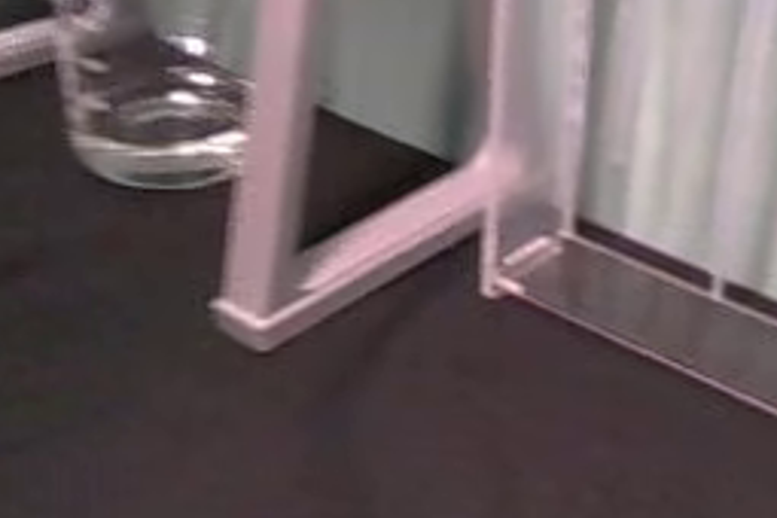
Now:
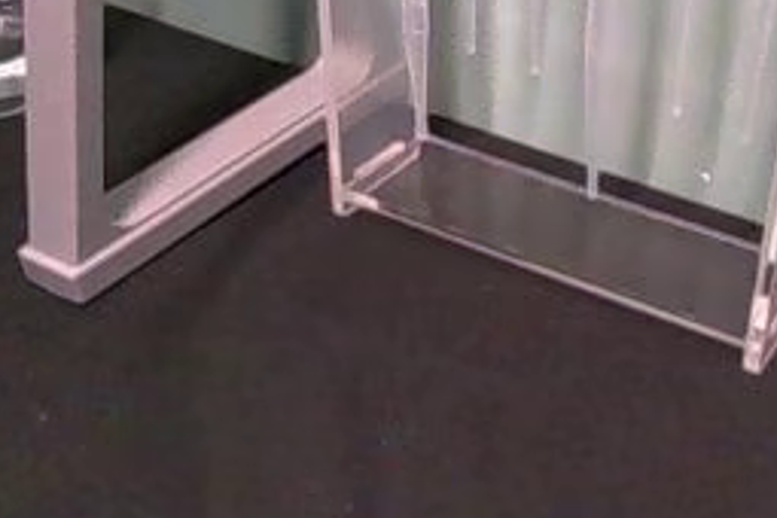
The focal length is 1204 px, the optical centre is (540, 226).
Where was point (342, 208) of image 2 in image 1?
[490, 290]
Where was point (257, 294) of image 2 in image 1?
[414, 358]
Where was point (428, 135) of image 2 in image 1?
[571, 233]
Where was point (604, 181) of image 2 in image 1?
[727, 287]
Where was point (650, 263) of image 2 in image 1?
[762, 363]
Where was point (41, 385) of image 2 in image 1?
[229, 418]
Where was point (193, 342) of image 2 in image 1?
[358, 394]
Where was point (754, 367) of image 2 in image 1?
out of view
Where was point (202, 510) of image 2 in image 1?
out of view
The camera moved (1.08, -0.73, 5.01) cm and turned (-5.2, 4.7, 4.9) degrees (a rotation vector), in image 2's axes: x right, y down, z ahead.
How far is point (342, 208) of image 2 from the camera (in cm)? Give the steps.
Same point in image 1: (490, 290)
Lens distortion: small
With the camera's turn undone = (490, 290) rotated by (5.2, -4.7, -4.9) degrees = (392, 189)
Disparity in x = 392 - 342 = 50 px
Pixels from centre = 392 - 540 = -148 px
Depth = (focal length · move right - pixels from centre · move ahead) / disparity = (1204 · 1.08 - (-148) · 5.01) / 50 = (1300.32 - (-741.48)) / 50 = 2041.8 / 50 = 40.8 cm
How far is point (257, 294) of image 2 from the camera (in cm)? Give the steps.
Same point in image 1: (414, 358)
Lens distortion: small
With the camera's turn undone = (414, 358) rotated by (5.2, -4.7, -4.9) degrees = (321, 264)
Disparity in x = 321 - 257 = 64 px
Pixels from centre = 321 - 540 = -219 px
Depth = (focal length · move right - pixels from centre · move ahead) / disparity = (1204 · 1.08 - (-219) · 5.01) / 64 = (1300.32 - (-1097.19)) / 64 = 2397.51 / 64 = 37.5 cm
